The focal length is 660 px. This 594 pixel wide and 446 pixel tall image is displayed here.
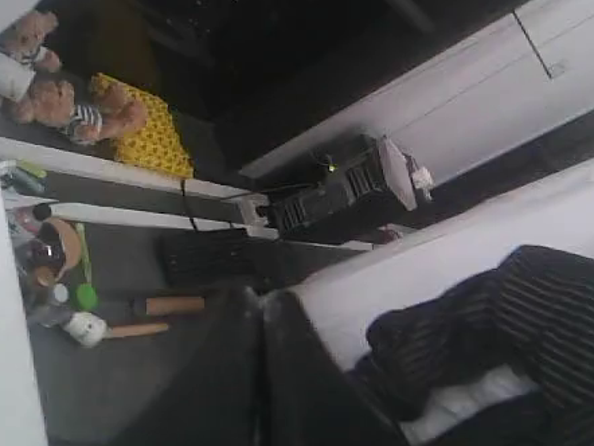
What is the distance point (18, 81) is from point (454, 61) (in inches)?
54.49

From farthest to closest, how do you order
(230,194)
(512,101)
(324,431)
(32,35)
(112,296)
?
1. (512,101)
2. (230,194)
3. (112,296)
4. (32,35)
5. (324,431)

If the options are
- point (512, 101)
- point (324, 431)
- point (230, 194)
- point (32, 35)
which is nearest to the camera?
point (324, 431)

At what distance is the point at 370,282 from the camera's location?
1.550 m

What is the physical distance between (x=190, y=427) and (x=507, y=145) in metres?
2.881

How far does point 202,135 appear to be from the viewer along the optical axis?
2.230 meters

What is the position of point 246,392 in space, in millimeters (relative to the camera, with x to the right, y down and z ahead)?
(-6, 21, 86)

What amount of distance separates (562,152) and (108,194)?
7.017 feet

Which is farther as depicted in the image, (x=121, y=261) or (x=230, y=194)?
(x=230, y=194)

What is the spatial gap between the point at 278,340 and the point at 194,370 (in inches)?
0.56

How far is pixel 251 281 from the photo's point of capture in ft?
6.739

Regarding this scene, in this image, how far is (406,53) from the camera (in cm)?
210.6

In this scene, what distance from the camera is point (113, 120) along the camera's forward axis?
1606 millimetres

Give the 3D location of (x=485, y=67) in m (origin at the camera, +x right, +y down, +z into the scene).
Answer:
(0.637, -0.525, 2.244)

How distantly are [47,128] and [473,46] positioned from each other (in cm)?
134.0

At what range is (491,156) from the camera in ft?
9.300

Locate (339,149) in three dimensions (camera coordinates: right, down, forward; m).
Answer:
(0.156, -0.269, 2.425)

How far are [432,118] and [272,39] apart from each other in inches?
26.28

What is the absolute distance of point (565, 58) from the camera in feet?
7.620

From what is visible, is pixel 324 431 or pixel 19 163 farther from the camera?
pixel 19 163

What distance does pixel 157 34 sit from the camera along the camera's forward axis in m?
2.096

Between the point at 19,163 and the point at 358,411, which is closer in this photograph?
the point at 358,411

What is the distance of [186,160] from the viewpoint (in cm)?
191.3
